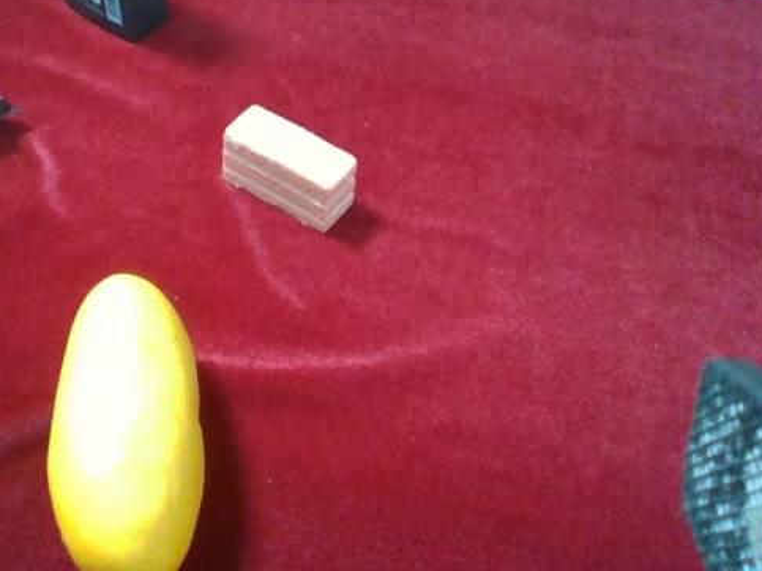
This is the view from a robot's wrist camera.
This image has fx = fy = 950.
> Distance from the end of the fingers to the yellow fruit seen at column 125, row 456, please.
It measures 23.3 centimeters.
